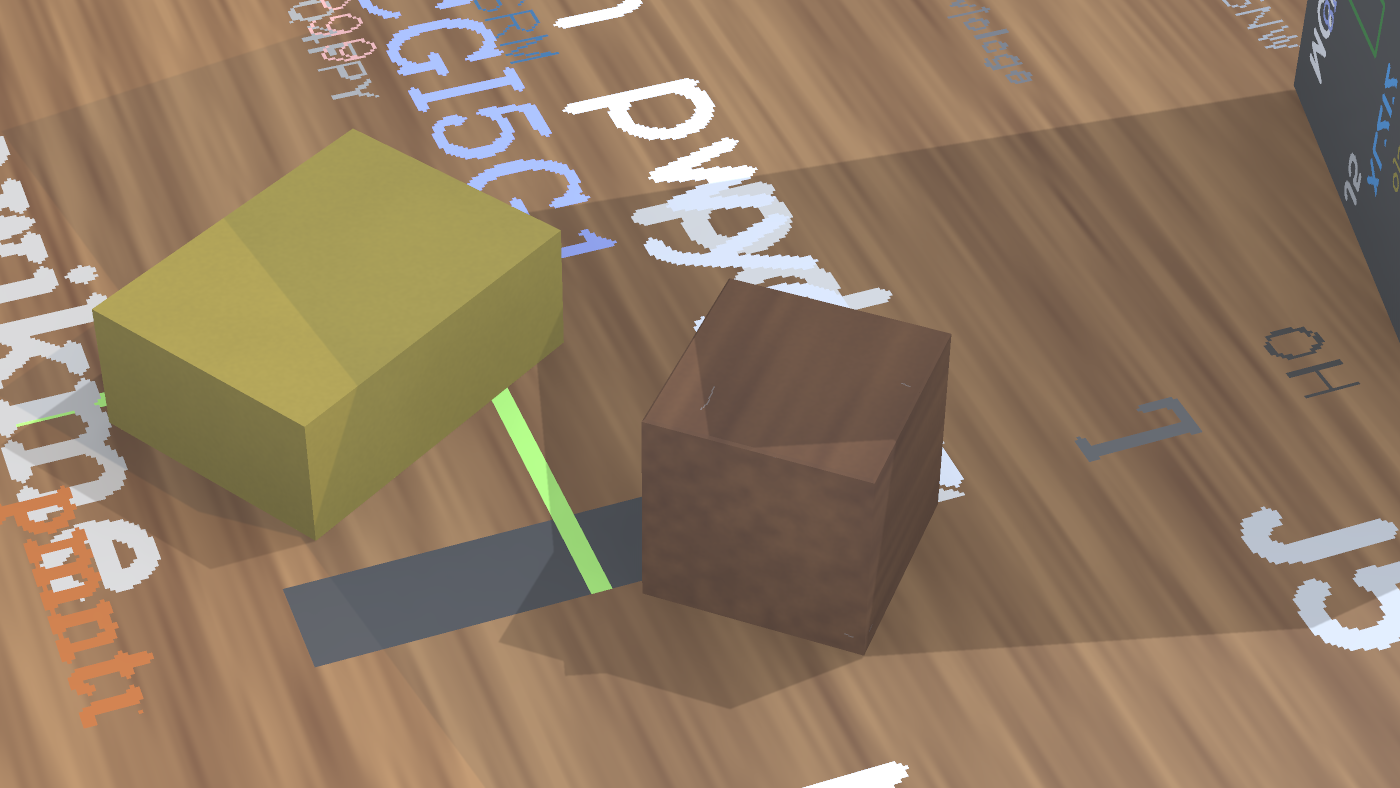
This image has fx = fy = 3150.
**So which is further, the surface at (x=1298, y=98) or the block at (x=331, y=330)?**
surface at (x=1298, y=98)

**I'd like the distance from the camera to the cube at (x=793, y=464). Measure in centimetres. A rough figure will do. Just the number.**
39

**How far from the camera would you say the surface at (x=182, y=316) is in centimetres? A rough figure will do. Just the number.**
42

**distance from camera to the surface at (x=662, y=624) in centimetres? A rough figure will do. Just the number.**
41

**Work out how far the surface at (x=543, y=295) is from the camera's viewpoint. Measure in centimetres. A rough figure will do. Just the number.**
44

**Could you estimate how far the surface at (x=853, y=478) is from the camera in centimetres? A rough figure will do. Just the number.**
38

